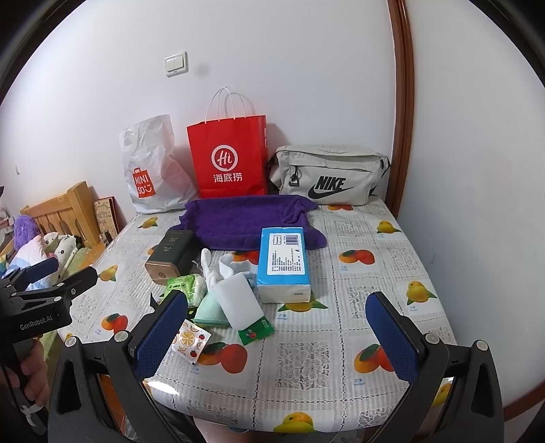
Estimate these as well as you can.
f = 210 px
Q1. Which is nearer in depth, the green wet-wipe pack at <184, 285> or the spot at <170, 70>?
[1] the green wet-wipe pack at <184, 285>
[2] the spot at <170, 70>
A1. 1

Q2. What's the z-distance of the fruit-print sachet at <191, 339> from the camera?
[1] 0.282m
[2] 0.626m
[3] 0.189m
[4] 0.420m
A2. 1

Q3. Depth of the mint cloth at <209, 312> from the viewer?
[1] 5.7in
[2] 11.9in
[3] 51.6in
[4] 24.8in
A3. 2

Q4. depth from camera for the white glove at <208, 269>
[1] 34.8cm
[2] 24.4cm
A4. 1

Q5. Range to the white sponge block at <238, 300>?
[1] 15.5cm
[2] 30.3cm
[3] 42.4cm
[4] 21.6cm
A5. 2

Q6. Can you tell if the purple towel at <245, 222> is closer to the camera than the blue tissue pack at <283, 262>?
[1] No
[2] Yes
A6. 1

